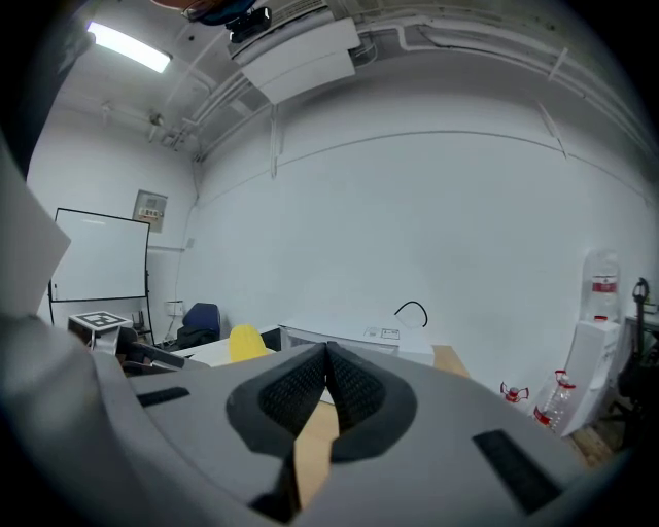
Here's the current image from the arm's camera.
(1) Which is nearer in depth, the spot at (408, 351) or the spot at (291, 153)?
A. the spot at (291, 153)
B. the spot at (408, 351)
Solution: B.
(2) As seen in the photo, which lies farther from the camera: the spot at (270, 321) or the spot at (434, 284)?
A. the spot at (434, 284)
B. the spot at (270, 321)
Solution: B.
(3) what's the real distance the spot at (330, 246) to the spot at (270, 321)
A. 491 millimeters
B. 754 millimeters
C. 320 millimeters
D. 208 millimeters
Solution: B.
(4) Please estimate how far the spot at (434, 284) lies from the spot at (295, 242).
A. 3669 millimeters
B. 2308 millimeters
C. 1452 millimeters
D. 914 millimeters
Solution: D.
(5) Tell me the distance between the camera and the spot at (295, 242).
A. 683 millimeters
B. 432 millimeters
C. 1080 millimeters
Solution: C.
